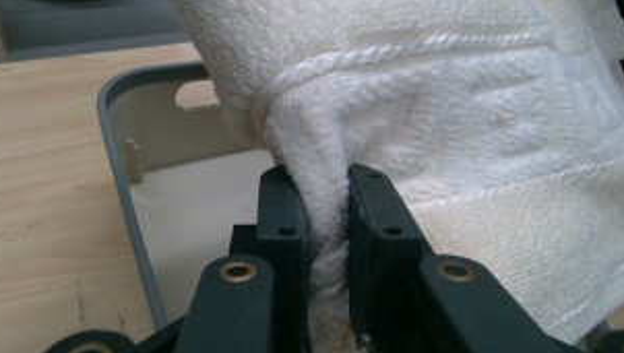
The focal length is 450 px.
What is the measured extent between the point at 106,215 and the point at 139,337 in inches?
3.81

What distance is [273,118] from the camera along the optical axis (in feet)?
0.31

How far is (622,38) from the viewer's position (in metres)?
0.19

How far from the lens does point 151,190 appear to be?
12.79 inches

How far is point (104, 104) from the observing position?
25.5 cm

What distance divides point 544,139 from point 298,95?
0.282 ft

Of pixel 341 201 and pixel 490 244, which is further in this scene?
pixel 490 244

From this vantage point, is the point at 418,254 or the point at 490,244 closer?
the point at 418,254

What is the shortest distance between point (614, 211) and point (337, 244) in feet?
0.36

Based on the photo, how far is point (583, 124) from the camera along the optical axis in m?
0.15

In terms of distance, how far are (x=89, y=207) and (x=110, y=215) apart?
0.02m

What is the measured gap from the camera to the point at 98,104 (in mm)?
254

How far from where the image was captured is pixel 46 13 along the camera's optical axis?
1.53m

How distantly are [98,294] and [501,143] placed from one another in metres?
0.24

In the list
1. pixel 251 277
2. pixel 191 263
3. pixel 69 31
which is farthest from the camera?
pixel 69 31

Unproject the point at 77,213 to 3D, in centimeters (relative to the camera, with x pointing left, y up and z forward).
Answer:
(16.5, -2.6, 30.2)

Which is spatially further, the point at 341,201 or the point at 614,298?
the point at 614,298

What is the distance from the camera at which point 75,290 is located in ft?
0.86

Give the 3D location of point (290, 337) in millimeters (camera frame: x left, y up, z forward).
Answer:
(4, -29, 80)

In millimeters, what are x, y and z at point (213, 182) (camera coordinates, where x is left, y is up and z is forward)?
(77, -5, 344)

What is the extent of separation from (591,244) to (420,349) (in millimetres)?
94

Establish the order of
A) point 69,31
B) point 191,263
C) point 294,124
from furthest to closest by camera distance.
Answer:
point 69,31 → point 191,263 → point 294,124

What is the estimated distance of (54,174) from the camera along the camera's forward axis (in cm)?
32.3
